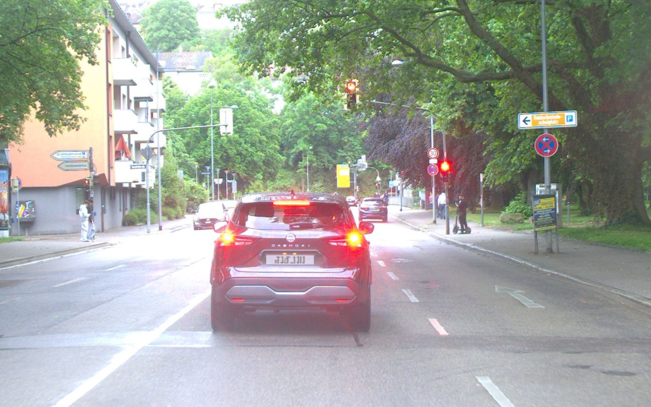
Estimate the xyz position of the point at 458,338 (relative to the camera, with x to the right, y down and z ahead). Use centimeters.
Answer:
(148, 149, 1572)

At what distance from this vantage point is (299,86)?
48.9 m

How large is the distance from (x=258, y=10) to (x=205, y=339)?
3118cm

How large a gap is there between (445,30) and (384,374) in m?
43.2

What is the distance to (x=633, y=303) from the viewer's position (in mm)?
21206

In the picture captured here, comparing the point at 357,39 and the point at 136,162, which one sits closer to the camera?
the point at 357,39

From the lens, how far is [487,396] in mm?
11190

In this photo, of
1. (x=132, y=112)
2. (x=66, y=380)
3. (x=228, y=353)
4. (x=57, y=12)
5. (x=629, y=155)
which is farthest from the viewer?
(x=132, y=112)

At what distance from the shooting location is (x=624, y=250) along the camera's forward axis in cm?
3613

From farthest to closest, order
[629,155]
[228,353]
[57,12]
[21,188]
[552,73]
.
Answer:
[21,188]
[552,73]
[629,155]
[57,12]
[228,353]

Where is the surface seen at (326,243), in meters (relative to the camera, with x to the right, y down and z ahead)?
(0.01, 0.42, 15.10)

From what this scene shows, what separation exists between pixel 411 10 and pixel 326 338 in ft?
100

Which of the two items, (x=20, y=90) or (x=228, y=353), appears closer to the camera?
(x=228, y=353)

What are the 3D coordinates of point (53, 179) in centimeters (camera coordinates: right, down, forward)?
(-1366, -121, 7117)

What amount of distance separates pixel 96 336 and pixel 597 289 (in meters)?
10.7

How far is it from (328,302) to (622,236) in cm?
2665

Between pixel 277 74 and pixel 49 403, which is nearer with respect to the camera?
pixel 49 403

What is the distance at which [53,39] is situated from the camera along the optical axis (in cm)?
4214

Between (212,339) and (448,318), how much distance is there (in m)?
4.13

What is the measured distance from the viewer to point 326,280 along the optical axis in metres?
15.1

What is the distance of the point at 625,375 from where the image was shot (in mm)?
12889

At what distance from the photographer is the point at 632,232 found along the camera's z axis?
44333 mm

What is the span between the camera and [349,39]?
48779 mm
